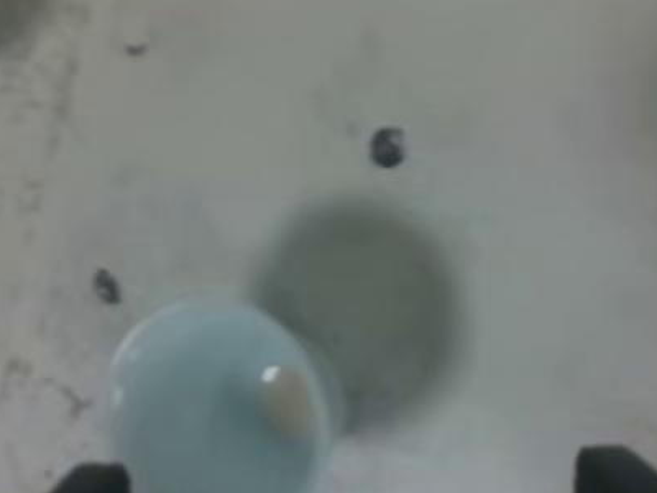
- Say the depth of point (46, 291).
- 284 millimeters.
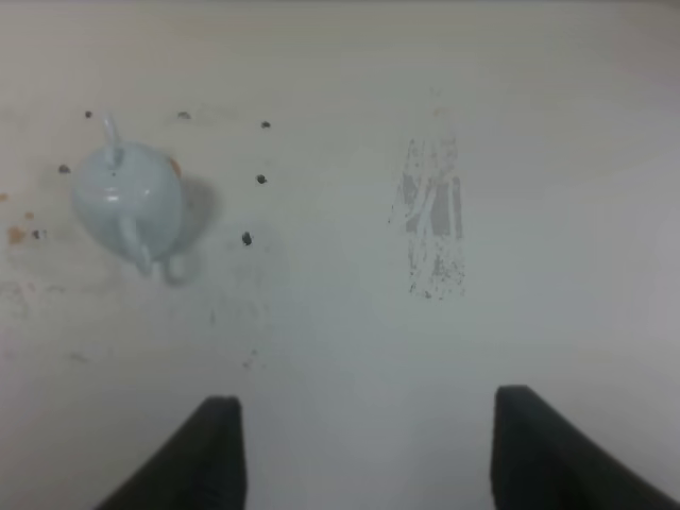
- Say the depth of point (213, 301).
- 444 millimeters.
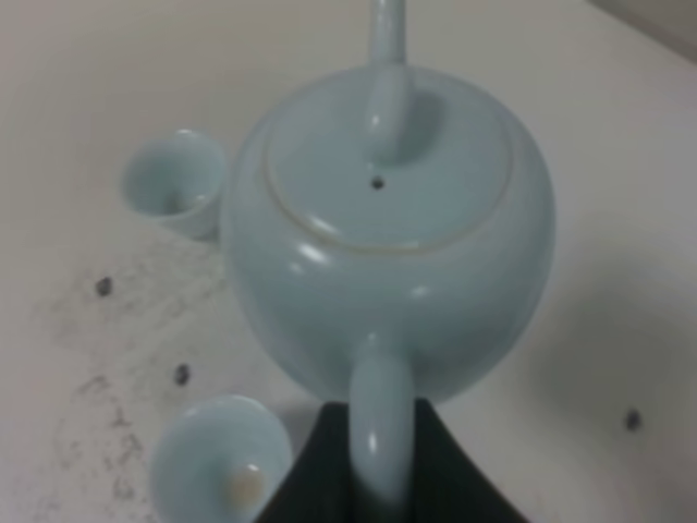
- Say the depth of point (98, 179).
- 397 millimeters.
